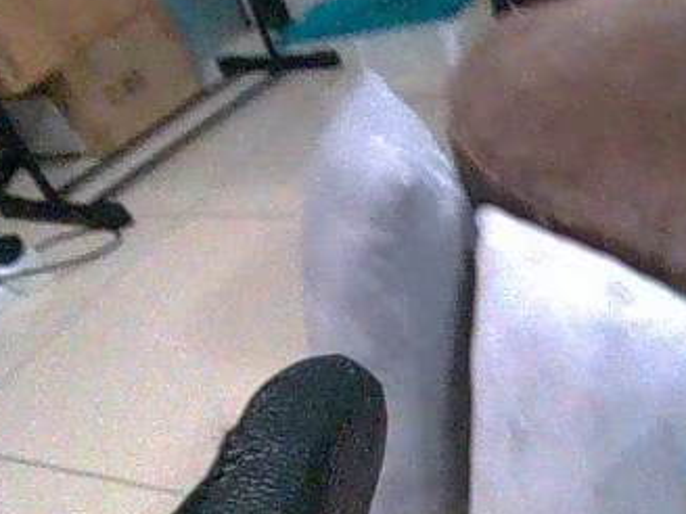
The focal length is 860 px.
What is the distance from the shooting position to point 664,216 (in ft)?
1.499

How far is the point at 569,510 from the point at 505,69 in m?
0.350

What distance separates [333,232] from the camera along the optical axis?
1.978 feet

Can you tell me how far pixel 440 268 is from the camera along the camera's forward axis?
580 mm

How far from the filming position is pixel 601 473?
1.257 feet

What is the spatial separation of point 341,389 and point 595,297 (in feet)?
1.154

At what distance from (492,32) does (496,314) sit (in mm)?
351

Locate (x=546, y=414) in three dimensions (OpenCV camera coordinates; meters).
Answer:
(0.103, 0.080, 0.418)

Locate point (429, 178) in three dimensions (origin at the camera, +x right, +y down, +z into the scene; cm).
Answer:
(6.1, -5.3, 59.0)

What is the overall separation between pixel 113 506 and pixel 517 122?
0.677 m

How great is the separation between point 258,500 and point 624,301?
369 millimetres

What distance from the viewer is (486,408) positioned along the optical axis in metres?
0.478

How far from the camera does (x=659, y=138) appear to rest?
0.476 metres

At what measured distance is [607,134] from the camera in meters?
0.505

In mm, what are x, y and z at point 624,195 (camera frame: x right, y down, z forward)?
(162, -36, 479)

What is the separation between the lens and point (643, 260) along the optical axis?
47.2 centimetres

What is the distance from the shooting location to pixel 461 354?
62.2 centimetres

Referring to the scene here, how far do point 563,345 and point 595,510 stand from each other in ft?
0.269
